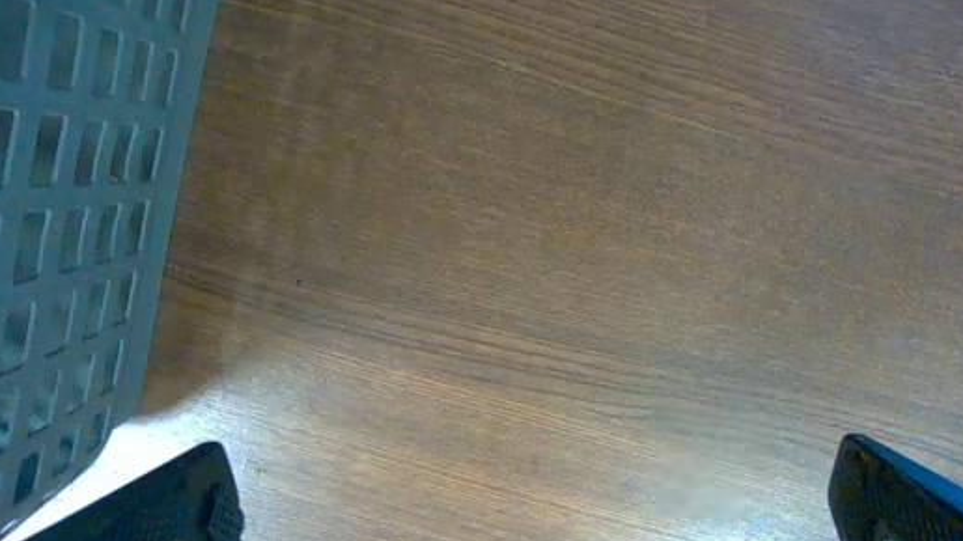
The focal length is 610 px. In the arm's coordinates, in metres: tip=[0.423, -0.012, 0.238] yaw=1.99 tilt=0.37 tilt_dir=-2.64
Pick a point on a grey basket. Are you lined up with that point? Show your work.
Grey basket: at (51, 202)
Going straight down, the gripper lands at: (551, 279)
Offset right in the image ≈ -0.193 m
Offset up in the image ≈ 0.042 m
Image right, in the arm's axes = (cos(yaw), sin(yaw)) = (cos(1.99), sin(1.99)) = (-0.407, 0.913)
Image up, in the arm's axes = (-sin(yaw), cos(yaw)) = (-0.913, -0.407)
Move = offset right * image right + offset up * image up = -0.193 * (-0.407, 0.913) + 0.042 * (-0.913, -0.407) = (0.040, -0.193) m
Goal = tip + move = (0.423, -0.012) + (0.040, -0.193) = (0.463, -0.205) m
Distance to move = sqrt(0.040^2 + (-0.193)^2) = 0.197 m
Lined up (within 0.02 m)? 0.197 >= 0.02, so no
